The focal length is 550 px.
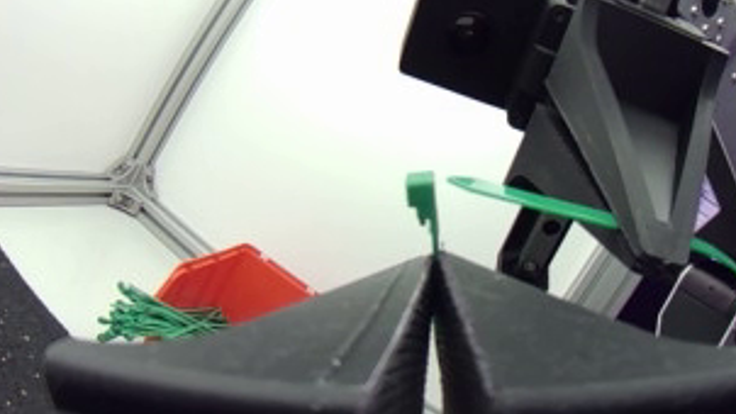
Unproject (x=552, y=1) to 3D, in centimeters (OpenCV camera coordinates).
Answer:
(6.1, -6.8, 16.8)

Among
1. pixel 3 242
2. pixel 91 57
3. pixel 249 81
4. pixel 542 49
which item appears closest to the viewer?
pixel 542 49

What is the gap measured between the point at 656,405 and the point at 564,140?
111 millimetres

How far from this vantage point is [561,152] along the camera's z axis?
141mm

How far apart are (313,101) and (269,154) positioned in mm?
111

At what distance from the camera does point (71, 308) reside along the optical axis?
571 mm

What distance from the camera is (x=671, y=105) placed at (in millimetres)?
139

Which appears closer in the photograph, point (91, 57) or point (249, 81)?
point (91, 57)

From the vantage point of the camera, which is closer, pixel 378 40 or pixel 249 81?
pixel 378 40

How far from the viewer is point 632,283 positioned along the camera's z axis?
72.2 cm

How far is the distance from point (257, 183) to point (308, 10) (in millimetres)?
289

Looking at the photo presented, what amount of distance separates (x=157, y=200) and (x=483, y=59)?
823mm

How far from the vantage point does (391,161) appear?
824mm

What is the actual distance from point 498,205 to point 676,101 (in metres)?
0.66

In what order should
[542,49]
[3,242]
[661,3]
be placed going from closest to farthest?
1. [661,3]
2. [542,49]
3. [3,242]

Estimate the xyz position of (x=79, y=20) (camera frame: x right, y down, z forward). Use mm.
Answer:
(-384, -225, 623)

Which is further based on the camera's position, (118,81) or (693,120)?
(118,81)

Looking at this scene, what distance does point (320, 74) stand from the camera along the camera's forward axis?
84.2 centimetres

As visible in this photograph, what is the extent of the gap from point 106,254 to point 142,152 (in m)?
0.23

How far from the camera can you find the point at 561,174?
0.455ft

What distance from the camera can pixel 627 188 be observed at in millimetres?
105

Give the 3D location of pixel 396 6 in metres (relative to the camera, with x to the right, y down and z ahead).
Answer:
(0.040, -0.307, 0.808)

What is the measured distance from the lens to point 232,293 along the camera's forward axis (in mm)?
768
